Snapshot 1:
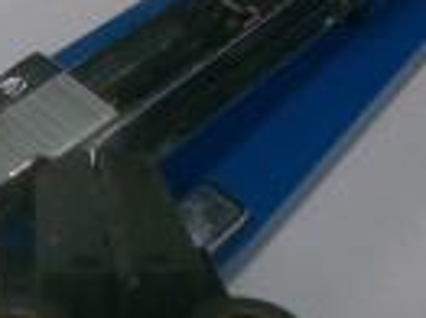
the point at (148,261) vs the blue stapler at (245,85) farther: blue stapler at (245,85)
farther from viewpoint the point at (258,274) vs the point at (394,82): point at (394,82)
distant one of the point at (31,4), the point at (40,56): point at (31,4)
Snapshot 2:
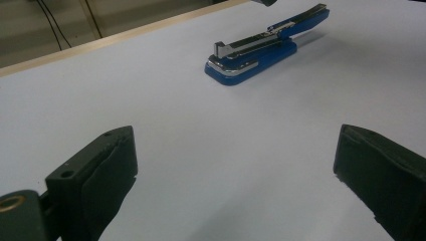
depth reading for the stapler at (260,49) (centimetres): 28
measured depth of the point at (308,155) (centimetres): 18
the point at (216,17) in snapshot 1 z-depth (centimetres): 13
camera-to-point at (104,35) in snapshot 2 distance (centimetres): 133
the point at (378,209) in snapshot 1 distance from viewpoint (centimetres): 15
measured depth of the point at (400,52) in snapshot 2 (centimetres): 30
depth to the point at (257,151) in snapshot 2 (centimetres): 19
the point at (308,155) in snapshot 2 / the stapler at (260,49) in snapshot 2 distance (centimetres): 16
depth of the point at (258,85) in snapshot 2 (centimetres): 26
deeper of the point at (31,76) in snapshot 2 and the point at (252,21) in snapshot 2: point at (252,21) in snapshot 2
